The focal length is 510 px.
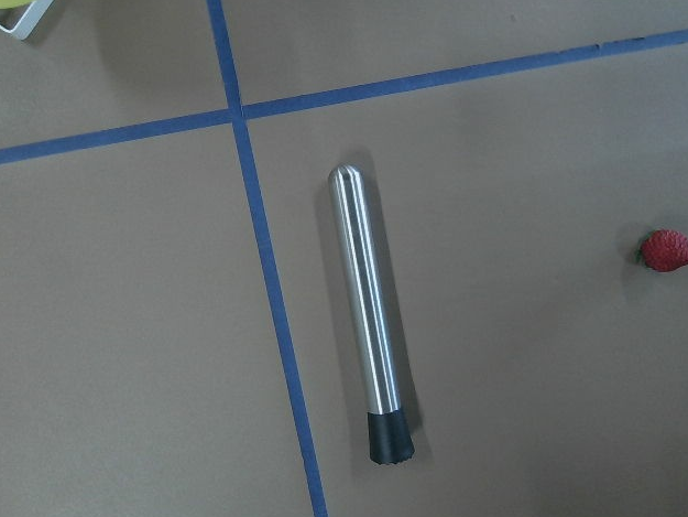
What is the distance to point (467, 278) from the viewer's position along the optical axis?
0.373 metres

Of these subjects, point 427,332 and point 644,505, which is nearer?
point 427,332

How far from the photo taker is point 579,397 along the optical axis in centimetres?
38.7

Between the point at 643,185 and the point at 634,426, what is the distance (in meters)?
0.184

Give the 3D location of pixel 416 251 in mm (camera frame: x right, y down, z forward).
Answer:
(52, -5, 369)

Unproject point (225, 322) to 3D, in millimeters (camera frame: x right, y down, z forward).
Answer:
(-84, 45, 361)

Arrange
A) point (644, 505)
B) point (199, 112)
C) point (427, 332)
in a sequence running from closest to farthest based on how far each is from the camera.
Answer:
point (199, 112)
point (427, 332)
point (644, 505)

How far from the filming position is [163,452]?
363mm

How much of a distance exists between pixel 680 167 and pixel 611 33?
0.112m

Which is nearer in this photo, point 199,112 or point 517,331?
point 199,112

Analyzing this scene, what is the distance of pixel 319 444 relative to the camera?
14.66 inches

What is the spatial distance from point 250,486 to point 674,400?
0.330m

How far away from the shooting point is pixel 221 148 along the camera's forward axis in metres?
0.352

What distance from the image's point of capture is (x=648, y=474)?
0.397 metres

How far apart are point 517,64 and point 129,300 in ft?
1.050

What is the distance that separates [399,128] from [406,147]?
0.046 ft

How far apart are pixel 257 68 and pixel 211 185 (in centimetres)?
8.5

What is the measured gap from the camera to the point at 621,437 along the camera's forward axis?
0.392 meters

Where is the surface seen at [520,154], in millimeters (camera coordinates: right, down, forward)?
(128, -75, 371)

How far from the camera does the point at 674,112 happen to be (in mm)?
379

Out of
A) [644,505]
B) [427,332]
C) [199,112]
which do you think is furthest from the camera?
[644,505]

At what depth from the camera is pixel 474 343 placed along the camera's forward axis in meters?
0.377
